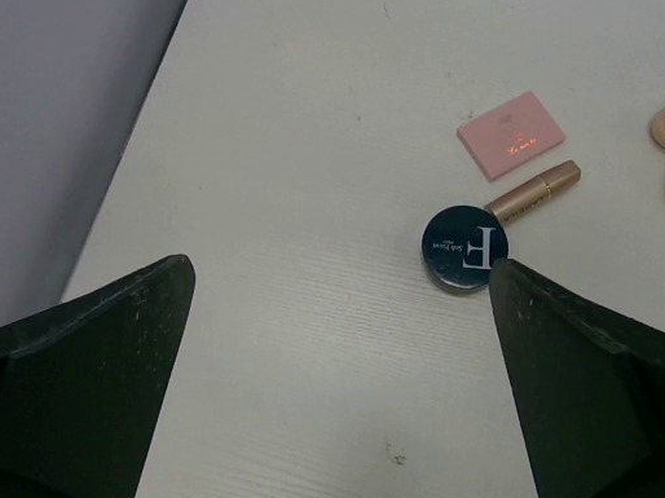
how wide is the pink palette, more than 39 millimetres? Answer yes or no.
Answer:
Yes.
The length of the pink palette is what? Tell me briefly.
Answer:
73 millimetres.
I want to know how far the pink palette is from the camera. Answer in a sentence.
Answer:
I'd say 416 millimetres.
